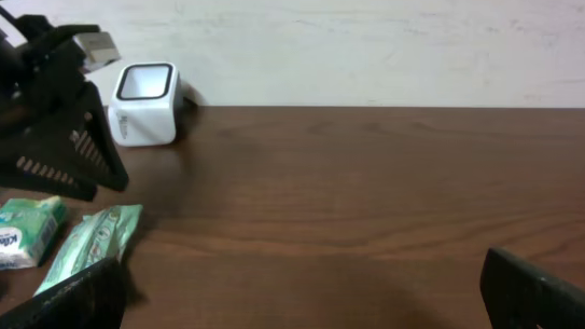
Query: Less than 30 centimeters between the lens and the point at (458, 29)? (Y/N)
Result: N
Query: Find how much deeper the point at (463, 4) is than the point at (56, 101) in this image. Measure in cm. Roughly is fine.
Result: 30 centimeters
Query: Can you tell me whether the point at (275, 260) or the point at (265, 106) is closer to the camera?
Result: The point at (275, 260)
